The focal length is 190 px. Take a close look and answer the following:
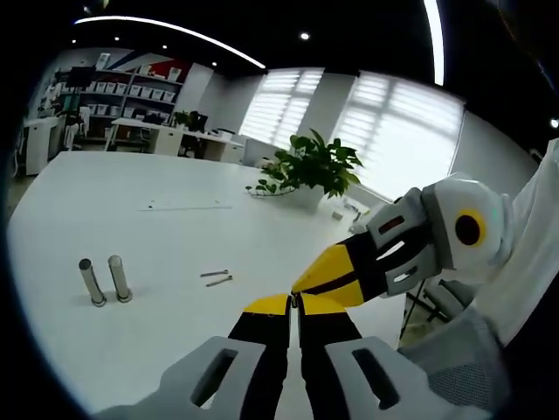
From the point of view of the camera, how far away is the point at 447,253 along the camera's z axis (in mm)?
110

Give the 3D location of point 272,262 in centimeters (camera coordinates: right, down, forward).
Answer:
(-4.2, 10.4, 38.5)

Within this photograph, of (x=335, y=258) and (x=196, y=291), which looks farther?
(x=196, y=291)

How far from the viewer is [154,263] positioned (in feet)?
0.758

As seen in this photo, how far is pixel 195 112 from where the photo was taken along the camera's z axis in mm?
2978

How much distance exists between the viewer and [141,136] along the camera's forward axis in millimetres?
2717

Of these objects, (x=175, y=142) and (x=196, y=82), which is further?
(x=196, y=82)

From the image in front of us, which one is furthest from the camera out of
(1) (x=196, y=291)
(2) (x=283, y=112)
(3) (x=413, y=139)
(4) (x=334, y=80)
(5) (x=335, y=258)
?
(2) (x=283, y=112)

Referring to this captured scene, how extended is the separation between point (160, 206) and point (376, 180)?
7.814 ft

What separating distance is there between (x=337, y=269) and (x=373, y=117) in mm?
2754

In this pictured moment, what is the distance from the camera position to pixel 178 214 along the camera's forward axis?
1.275 feet

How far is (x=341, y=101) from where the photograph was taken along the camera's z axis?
242.6cm

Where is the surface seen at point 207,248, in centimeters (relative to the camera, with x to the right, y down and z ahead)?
(-16.7, 6.9, 33.5)

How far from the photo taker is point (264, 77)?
11.491 ft

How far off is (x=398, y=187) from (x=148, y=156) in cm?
248.8

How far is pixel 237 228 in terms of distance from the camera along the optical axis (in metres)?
0.452

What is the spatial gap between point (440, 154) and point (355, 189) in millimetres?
1314

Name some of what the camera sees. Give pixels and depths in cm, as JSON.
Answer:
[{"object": "potted plant", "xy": [314, 167], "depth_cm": 78.0}]
